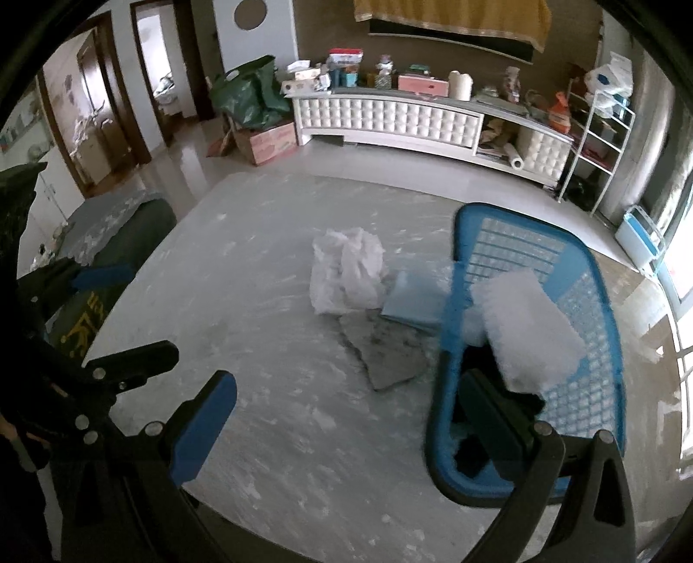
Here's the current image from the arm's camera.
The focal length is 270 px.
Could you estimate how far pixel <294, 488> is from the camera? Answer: Close to 0.195 metres.
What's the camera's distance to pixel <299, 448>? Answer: Looks like 0.218 metres.
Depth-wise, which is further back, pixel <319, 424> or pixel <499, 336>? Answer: Farther: pixel <319, 424>
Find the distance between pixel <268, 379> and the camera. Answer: 0.260 metres, roughly.
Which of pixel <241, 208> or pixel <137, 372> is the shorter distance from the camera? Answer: It looks like pixel <137, 372> is nearer.
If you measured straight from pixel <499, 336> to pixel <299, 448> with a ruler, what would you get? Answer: Straight line: 0.202 metres.
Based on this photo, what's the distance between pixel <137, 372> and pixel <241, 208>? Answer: Approximately 0.419 metres.
